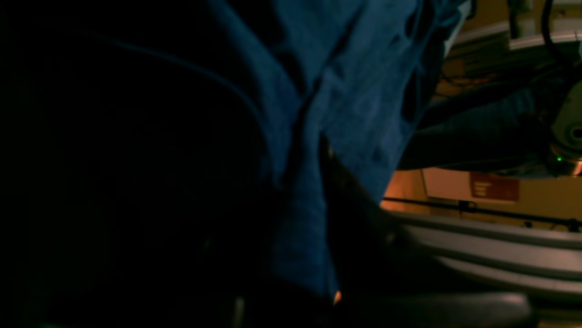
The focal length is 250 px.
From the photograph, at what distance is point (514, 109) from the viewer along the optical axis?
648mm

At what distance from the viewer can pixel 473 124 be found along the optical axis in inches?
28.43

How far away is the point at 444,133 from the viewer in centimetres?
78.3

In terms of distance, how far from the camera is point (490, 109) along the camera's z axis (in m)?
0.696

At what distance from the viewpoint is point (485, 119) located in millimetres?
698
